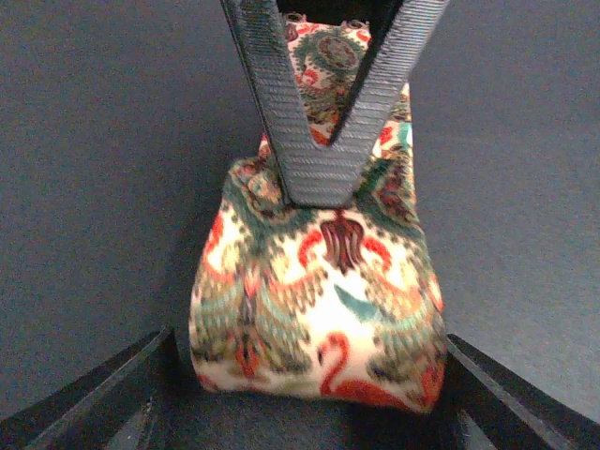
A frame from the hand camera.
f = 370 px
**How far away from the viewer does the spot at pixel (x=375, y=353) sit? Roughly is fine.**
Approx. 8 centimetres

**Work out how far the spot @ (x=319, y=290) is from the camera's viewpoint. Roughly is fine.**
Approx. 8 centimetres

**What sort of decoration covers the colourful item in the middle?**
It has an ornate print of swirling, plant-like and bird-like shapes in red, green and other colours on a cream background.

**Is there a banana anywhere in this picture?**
No, there is no banana in view.

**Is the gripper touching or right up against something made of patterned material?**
Yes, its jaws are right against a patterned item.

